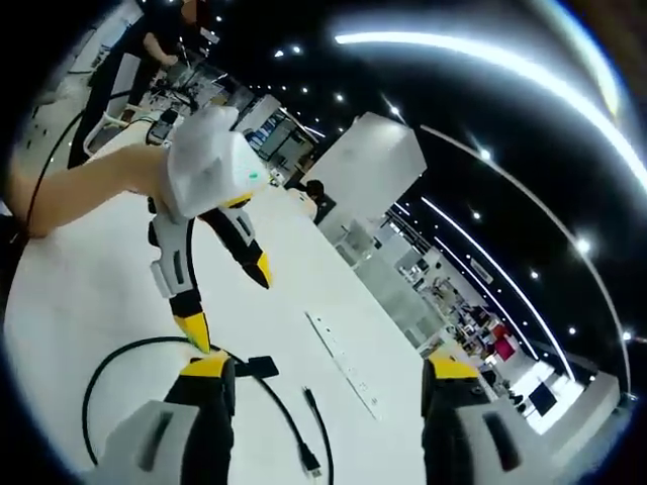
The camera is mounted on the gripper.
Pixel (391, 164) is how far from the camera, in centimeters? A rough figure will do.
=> About 281 centimeters from the camera.
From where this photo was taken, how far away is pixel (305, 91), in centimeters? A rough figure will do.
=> Looks like 380 centimeters.
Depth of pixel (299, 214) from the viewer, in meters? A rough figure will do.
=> I'd estimate 1.27 meters.
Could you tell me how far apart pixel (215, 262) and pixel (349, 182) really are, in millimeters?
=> Straight line: 2855 millimeters.
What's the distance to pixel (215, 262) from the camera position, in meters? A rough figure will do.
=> Somewhere near 0.38 meters.
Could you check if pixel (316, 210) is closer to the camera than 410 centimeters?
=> yes
